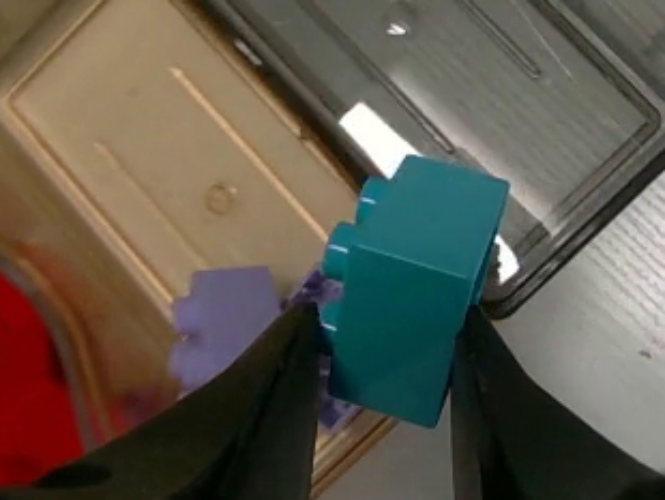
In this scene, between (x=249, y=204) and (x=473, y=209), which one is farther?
(x=249, y=204)

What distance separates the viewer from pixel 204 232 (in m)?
0.25

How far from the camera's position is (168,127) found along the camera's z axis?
0.835 ft

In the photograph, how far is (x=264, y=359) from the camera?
116 mm

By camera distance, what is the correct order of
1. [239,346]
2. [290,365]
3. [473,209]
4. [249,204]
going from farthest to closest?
[249,204]
[239,346]
[473,209]
[290,365]

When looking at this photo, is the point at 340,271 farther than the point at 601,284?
No

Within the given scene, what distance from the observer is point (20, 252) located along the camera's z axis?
0.719 ft

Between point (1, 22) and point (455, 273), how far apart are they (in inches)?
7.22

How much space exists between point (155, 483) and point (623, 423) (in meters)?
0.18

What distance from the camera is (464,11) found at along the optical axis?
9.15 inches

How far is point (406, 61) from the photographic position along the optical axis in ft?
0.77

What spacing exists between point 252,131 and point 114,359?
7.5 centimetres

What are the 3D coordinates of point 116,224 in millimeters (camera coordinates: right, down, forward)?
(-63, -8, 258)

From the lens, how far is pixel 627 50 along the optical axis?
0.22m

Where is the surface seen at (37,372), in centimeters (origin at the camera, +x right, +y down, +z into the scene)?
(-6.8, 2.8, 20.2)

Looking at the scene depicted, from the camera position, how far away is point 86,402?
195 millimetres

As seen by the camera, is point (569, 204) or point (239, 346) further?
point (569, 204)

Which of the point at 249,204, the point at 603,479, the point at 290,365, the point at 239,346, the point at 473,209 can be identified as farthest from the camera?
the point at 249,204

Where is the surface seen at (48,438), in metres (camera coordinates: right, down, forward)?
(-0.065, 0.044, 0.204)

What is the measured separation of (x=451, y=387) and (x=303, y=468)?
0.03 metres

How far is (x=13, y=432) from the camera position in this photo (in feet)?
0.67

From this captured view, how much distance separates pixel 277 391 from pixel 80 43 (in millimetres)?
189

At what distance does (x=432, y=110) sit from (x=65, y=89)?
0.11m
